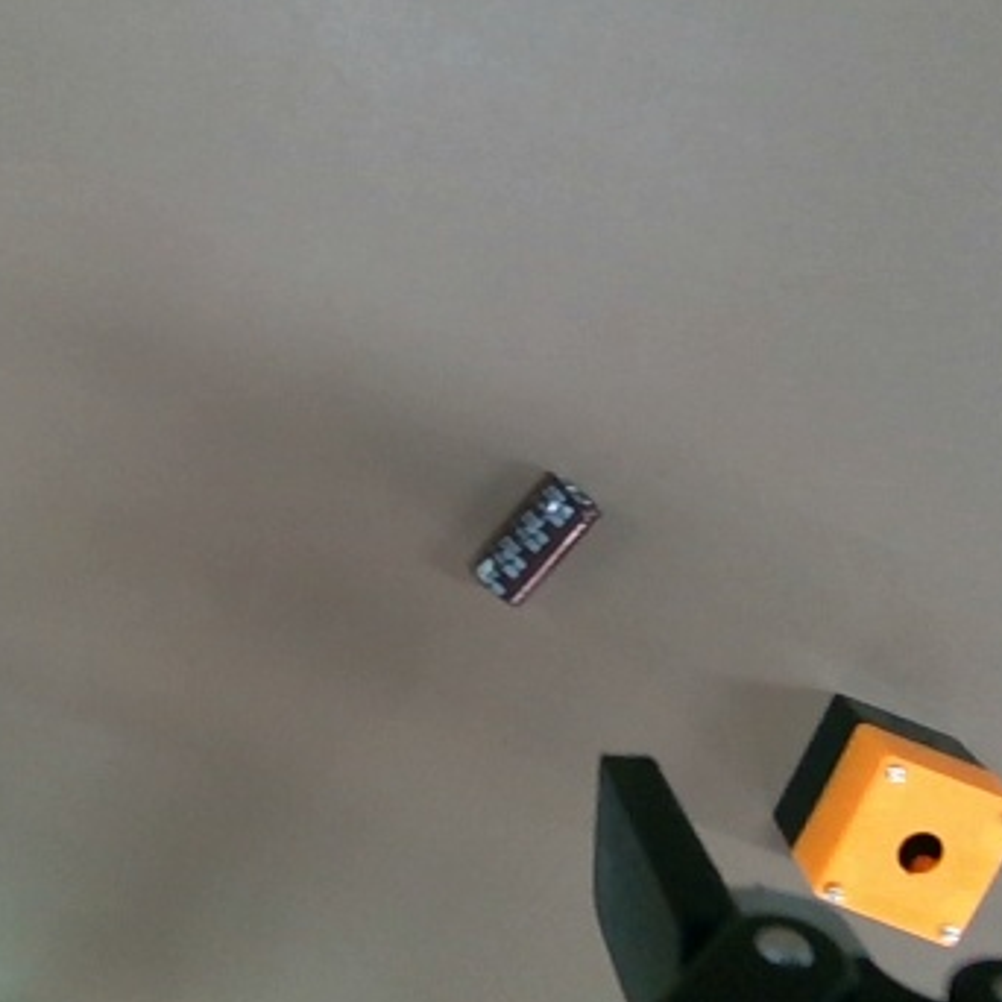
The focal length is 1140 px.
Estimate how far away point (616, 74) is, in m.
0.52
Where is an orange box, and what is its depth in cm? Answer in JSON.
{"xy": [906, 830], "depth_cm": 51.6}
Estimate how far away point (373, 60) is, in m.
0.53
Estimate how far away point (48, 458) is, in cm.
56.8
